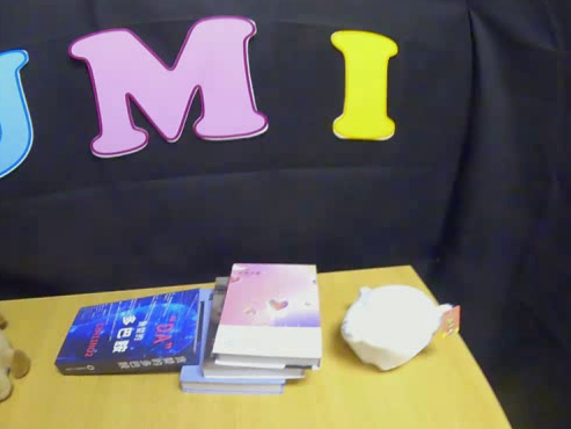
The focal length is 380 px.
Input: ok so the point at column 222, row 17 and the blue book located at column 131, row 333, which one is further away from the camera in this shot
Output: the point at column 222, row 17
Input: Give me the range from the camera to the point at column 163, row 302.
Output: 68.2 cm
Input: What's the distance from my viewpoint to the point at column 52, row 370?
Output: 55.6 cm
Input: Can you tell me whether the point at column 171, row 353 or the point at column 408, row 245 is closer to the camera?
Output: the point at column 171, row 353
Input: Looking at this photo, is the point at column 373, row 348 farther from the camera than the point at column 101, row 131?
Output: no
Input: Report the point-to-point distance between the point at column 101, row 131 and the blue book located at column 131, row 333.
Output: 48.2 cm
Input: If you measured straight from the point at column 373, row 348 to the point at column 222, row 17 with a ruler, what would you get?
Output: 75.9 cm
